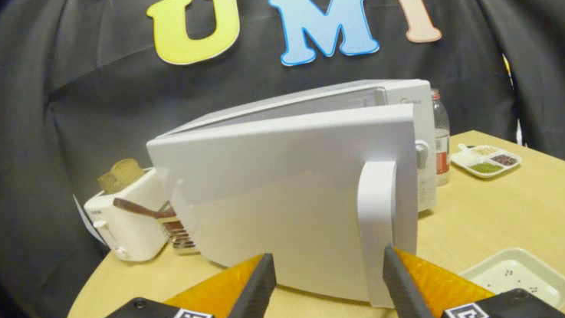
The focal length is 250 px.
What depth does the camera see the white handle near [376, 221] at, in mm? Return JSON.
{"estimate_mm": 135}
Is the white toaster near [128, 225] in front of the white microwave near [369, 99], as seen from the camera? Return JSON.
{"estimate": false}
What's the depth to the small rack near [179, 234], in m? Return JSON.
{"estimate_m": 0.455}
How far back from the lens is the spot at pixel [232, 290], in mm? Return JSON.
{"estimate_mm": 106}
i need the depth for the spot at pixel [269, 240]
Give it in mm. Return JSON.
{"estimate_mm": 250}
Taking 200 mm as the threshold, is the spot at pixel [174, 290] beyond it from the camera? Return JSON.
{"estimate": true}
